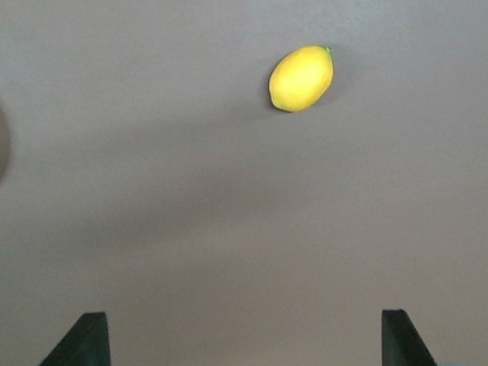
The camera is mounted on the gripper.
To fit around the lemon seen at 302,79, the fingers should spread 2.8 inches.
